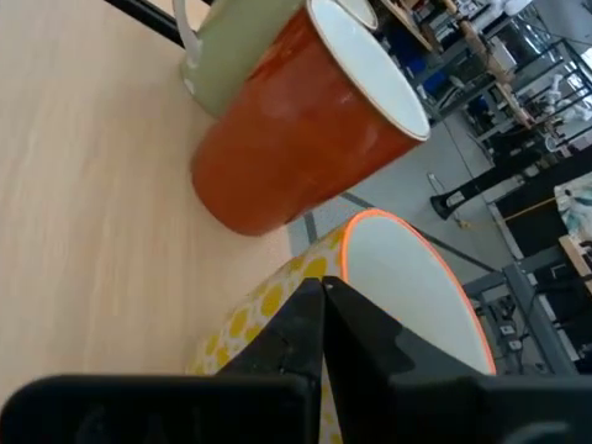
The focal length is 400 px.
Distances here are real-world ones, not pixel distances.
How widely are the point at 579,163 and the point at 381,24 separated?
8.066 feet

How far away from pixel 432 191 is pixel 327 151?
11.804 ft

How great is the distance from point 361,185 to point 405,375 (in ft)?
8.470

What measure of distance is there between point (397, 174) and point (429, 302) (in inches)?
122.78

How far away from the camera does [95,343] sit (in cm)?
15.5

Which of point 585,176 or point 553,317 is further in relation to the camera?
point 585,176

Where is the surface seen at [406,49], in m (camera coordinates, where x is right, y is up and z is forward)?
(0.888, 1.390, 3.253)

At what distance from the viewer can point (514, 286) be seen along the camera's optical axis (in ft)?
7.580

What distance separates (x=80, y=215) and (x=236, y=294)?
8.9cm

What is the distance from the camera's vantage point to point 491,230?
167.75 inches

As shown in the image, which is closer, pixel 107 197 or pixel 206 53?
pixel 107 197

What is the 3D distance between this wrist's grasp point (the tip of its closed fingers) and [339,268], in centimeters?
1.2

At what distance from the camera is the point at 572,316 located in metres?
2.481

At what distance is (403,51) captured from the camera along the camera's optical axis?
3.266 metres

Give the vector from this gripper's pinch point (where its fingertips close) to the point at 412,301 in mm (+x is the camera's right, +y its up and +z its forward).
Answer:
(42, -14, 58)

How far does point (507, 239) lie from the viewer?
4266 millimetres

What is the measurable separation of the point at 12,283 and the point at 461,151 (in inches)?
215.28

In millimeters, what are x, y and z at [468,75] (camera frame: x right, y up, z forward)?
(1405, 1198, 3313)

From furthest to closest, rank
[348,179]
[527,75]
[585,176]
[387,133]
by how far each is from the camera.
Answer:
[527,75], [585,176], [348,179], [387,133]

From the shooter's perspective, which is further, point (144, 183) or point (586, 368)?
point (586, 368)

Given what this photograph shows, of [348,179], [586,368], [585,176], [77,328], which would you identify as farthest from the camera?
[585,176]

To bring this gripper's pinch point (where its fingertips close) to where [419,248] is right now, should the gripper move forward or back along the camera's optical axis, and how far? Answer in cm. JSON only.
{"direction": "forward", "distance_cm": 5.5}

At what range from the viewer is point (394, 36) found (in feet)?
10.855

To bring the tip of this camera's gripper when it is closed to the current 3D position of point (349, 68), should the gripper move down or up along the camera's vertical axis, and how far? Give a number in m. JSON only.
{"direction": "up", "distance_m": 0.083}

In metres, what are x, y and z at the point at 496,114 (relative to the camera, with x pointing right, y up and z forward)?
(2.727, 1.473, 5.528)

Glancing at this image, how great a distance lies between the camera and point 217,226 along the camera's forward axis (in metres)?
0.238

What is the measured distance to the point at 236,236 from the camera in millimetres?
245
